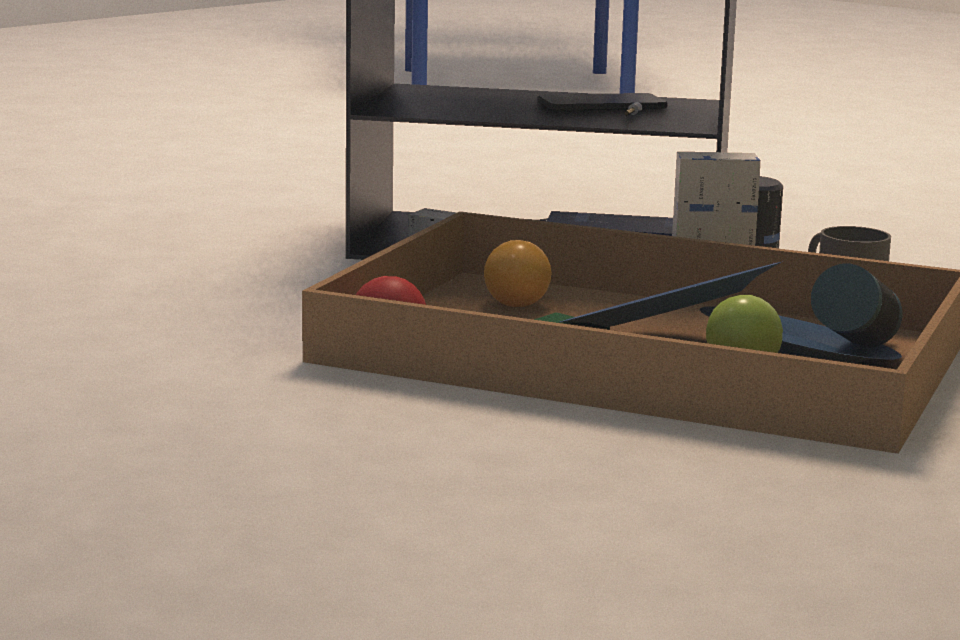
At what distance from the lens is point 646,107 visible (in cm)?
232.9

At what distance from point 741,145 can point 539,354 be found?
4.505 ft

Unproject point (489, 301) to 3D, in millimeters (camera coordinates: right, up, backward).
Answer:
(11, 21, -2112)

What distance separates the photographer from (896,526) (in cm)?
150.8

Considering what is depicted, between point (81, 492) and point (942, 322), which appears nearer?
point (81, 492)

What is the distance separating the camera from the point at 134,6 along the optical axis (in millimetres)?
4484

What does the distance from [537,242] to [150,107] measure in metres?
1.302

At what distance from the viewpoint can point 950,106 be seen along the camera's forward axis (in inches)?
137.34

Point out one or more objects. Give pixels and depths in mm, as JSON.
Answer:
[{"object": "plate", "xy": [672, 299], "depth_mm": 1809}, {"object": "phone", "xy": [600, 101], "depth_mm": 2329}]

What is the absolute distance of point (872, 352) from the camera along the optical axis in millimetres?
1924

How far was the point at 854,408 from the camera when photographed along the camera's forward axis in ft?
5.501

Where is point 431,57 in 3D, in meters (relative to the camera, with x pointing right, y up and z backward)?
(-0.102, 0.553, -3.935)

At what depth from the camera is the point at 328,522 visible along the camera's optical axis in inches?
58.58

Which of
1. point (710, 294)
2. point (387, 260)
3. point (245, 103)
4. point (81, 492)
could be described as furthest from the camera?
point (245, 103)

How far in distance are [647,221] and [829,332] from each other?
393 millimetres

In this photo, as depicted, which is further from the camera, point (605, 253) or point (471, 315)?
point (605, 253)

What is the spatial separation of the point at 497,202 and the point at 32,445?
1.096m

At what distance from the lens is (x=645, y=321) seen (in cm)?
204.9
